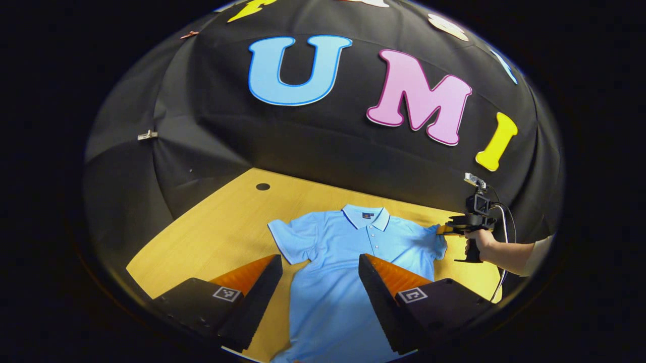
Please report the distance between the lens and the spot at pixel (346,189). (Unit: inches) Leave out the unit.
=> 26.0
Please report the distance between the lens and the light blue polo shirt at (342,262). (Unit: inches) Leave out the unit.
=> 12.3
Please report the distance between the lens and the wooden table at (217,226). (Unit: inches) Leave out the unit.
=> 13.7
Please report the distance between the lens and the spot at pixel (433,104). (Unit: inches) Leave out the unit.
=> 14.2
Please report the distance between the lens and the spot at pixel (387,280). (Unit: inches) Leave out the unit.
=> 3.7
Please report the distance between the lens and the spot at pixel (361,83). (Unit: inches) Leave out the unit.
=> 14.8
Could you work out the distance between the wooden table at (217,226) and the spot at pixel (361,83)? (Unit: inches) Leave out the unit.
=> 23.4
